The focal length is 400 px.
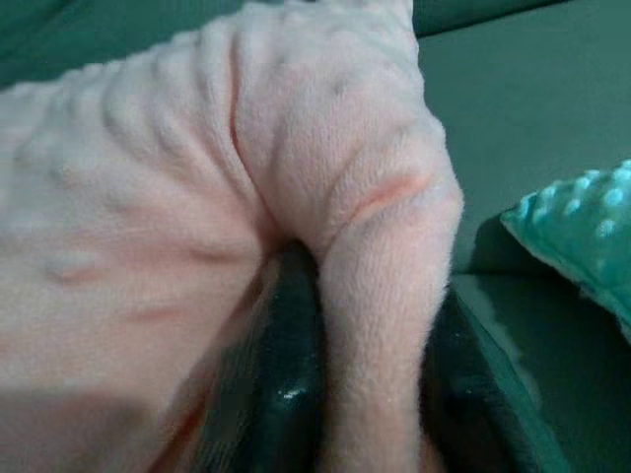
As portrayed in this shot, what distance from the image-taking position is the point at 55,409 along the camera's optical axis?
79 millimetres

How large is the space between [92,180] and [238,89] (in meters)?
0.043

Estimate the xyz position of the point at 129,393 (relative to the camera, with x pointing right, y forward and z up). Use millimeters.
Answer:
(-39, 82, -33)

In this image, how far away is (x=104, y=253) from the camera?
0.309 ft

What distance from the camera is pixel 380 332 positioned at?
0.197 feet

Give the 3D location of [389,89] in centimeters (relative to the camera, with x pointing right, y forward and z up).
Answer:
(1.7, 8.9, 3.2)

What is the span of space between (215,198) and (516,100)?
35.3 cm

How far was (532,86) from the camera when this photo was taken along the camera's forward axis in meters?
0.367

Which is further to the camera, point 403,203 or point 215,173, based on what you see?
point 215,173

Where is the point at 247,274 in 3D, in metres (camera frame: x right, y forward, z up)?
(-0.017, 0.099, -0.010)

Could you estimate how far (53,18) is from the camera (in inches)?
12.83

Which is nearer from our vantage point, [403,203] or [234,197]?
[403,203]

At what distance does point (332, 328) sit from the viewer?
0.208 ft

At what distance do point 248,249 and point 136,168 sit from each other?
35 millimetres

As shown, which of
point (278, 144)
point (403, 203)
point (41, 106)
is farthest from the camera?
point (41, 106)

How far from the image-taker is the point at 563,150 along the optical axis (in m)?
0.319

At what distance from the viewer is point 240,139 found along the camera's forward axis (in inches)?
3.84

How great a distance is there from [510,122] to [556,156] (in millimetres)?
51

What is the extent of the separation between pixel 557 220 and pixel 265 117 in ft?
0.761

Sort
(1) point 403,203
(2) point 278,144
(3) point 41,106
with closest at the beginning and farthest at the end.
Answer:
1. (1) point 403,203
2. (2) point 278,144
3. (3) point 41,106

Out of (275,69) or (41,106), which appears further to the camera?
(41,106)

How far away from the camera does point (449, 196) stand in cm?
7.2

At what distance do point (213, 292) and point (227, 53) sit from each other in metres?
0.062
